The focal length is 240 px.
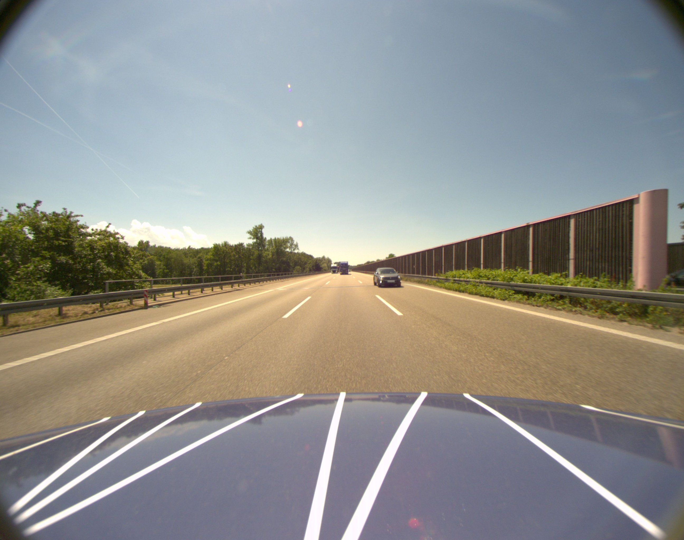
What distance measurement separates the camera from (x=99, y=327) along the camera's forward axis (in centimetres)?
759

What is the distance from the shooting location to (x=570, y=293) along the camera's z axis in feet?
25.1

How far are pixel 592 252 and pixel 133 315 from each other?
17.4 meters

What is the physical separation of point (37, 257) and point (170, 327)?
10.2 metres

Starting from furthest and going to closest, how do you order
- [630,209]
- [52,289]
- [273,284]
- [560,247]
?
[273,284] → [52,289] → [560,247] → [630,209]

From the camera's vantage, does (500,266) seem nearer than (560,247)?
No

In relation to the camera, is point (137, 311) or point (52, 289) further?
point (52, 289)

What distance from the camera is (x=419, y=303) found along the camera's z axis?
10589mm

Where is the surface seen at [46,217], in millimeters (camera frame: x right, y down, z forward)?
(-16599, -3103, 13426)

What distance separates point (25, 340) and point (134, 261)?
10.7 metres

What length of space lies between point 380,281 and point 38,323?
64.7 ft

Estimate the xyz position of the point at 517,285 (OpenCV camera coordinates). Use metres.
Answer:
(7.39, 0.53, 10.21)

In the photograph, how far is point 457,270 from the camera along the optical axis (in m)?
18.6

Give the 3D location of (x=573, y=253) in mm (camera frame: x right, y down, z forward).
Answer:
(8794, -718, 9173)

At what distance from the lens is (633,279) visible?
728cm

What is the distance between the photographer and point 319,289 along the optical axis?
64.8 feet

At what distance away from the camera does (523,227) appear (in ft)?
38.3

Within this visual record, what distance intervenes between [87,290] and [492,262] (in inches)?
901

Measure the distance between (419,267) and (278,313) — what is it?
73.1 feet

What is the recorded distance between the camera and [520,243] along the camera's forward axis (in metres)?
11.9

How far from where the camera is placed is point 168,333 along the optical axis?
6613 millimetres

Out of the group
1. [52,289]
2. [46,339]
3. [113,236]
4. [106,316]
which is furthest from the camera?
[113,236]

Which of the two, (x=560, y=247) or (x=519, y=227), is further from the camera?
(x=519, y=227)
